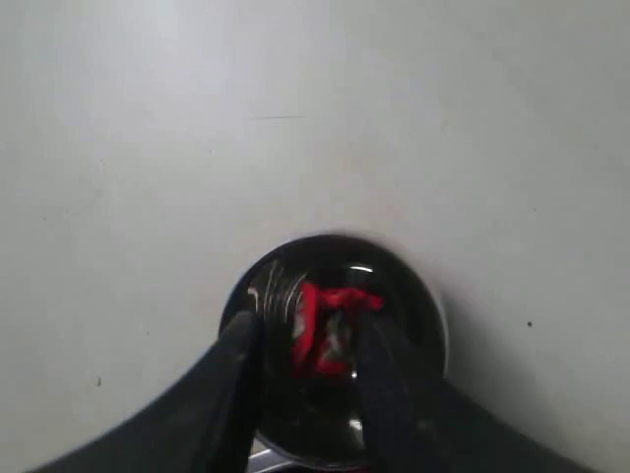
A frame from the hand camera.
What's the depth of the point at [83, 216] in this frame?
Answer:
Approximately 248 mm
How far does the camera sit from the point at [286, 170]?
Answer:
Approximately 230 mm
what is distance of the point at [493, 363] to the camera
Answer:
Approximately 205 mm
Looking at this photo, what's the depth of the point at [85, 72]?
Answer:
Approximately 257 mm
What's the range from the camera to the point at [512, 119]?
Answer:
Approximately 214 mm
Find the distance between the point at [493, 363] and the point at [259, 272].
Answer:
Approximately 118 mm
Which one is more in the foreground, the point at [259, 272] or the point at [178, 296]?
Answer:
The point at [259, 272]
